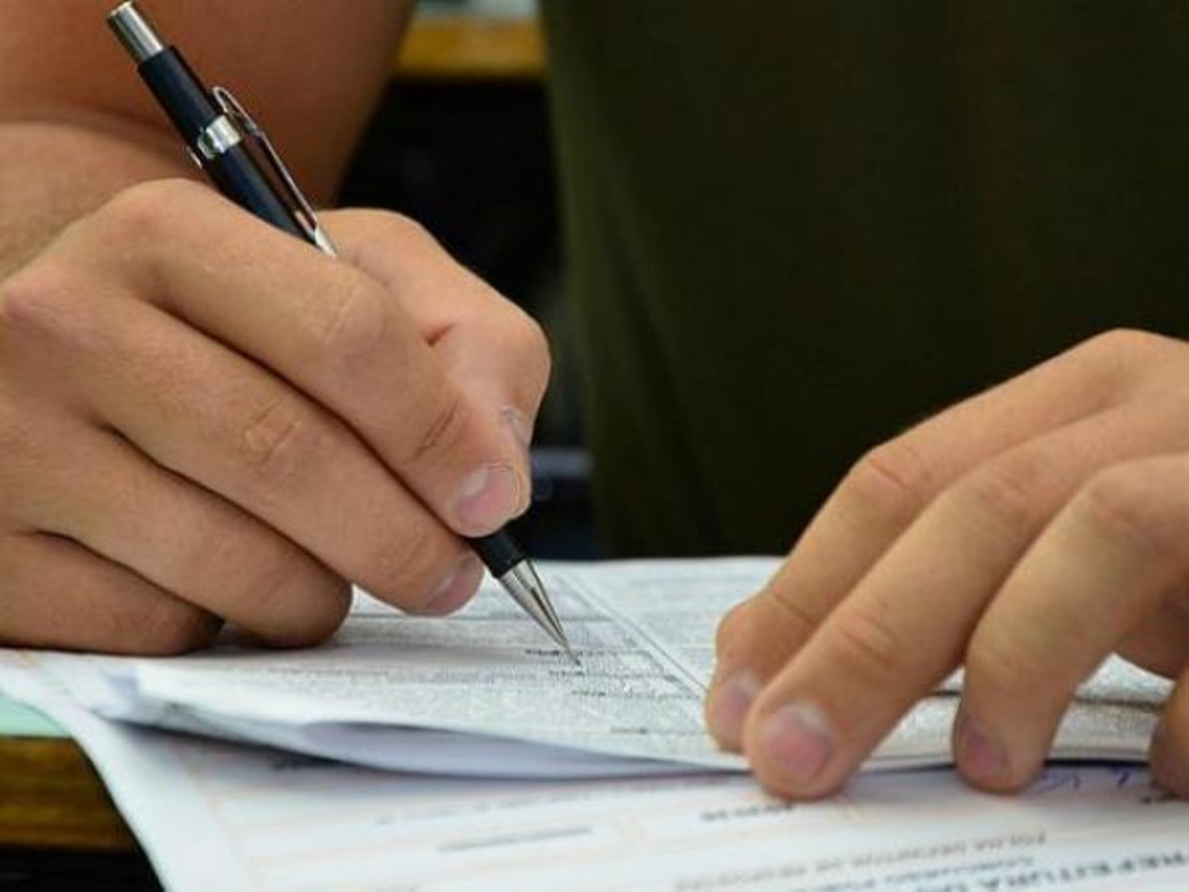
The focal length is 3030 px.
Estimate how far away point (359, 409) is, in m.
0.556
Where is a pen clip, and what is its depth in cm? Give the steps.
Position in the image: (276, 165)
Edge pixels: (220, 88), (333, 256)
Apparent size = √((333 − 220)² + (256 − 88)²) = 202 px
Real size ≈ 4.0 cm
Depth = focal length × real size ÷ apparent size = 3030 × 4.0 ÷ 202 = 60.0 cm
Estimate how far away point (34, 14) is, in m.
0.731
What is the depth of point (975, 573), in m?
0.515
